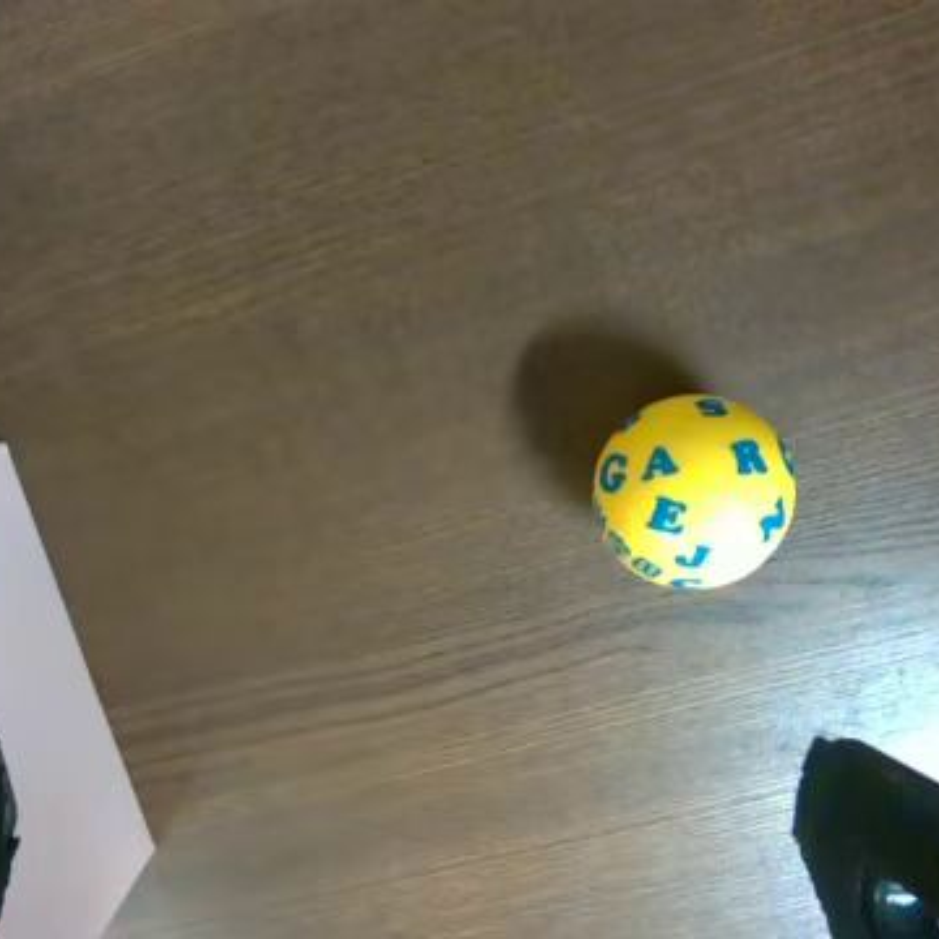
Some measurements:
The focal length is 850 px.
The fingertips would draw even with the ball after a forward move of one hundred sixty-two millimetres.
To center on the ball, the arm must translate right.
